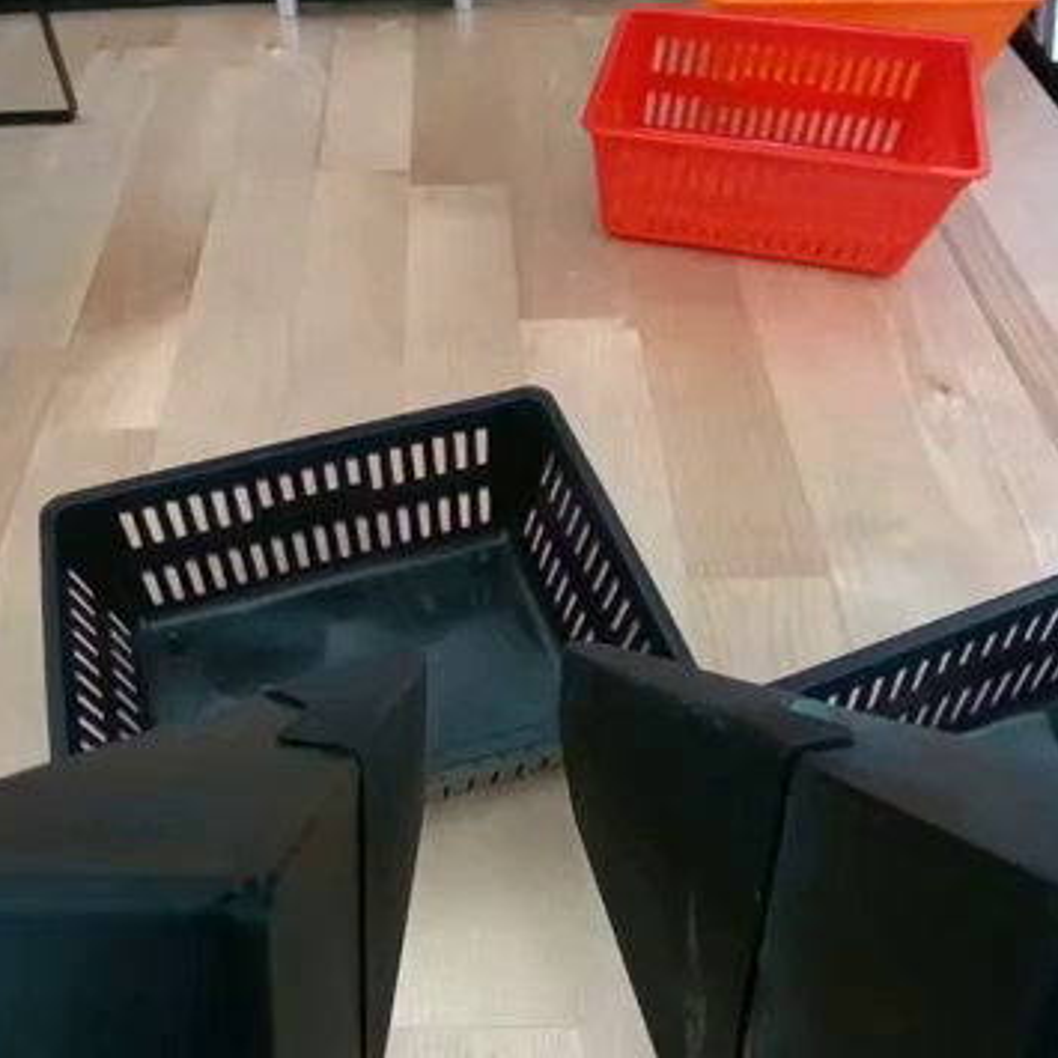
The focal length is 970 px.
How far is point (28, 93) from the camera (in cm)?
53.7
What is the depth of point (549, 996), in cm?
24.1
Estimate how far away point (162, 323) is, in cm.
41.0
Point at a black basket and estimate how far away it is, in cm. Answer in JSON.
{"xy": [341, 585], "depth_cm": 31.7}
